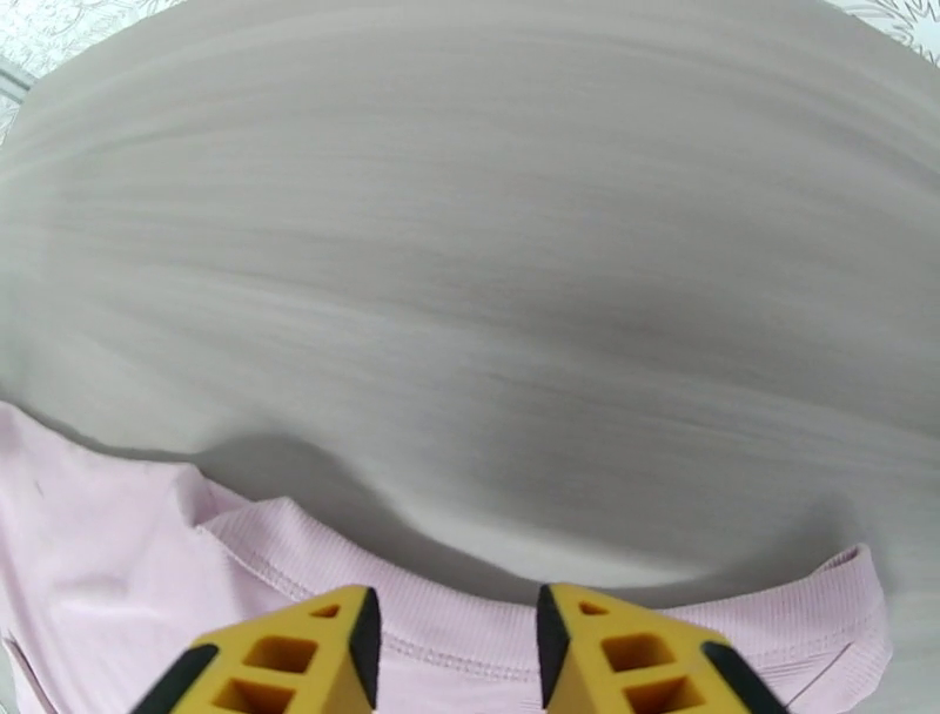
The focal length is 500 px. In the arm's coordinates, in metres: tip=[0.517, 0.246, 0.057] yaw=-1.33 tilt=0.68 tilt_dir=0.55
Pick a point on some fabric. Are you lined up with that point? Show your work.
Fabric: at (132, 556)
Spot straight below the gripper: (510, 563)
Offset right in the image ≈ -0.161 m
Offset up in the image ≈ -0.020 m
Image right, in the arm's axes = (cos(yaw), sin(yaw)) = (cos(-1.33), sin(-1.33)) = (0.238, -0.971)
Image up, in the arm's axes = (-sin(yaw), cos(yaw)) = (0.971, 0.238)
Move = offset right × image right + offset up × image up = -0.161 × (0.238, -0.971) + (-0.020) × (0.971, 0.238) = (-0.058, 0.152) m
Target = tip + move = (0.517, 0.246) + (-0.058, 0.152) = (0.459, 0.398) m
Length of the move = √((-0.058)² + 0.152²) = 0.163 m
Lined up (within 0.02 m)? 0.163 ≥ 0.02, so no
